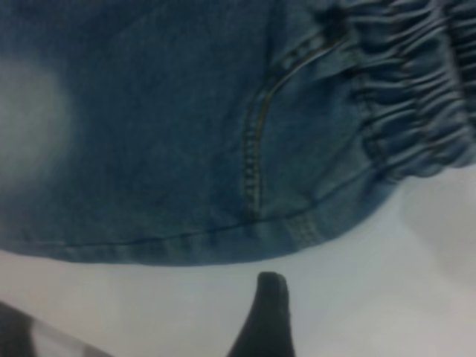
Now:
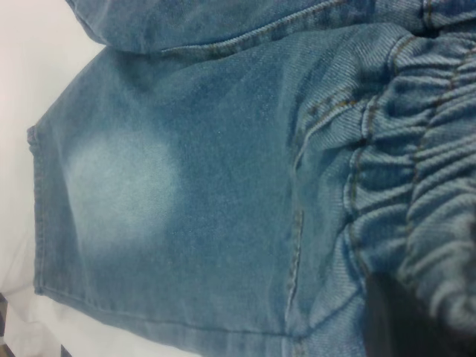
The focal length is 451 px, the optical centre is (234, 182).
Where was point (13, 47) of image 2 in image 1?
out of view
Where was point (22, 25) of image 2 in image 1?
out of view
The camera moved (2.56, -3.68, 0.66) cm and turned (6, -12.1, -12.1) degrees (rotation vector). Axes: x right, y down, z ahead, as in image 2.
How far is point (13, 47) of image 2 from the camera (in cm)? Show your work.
In image 1: out of view, so can't triangulate
Estimated depth ~ 56.0 cm
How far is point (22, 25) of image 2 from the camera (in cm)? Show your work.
In image 1: out of view, so can't triangulate
Estimated depth ~ 54.2 cm
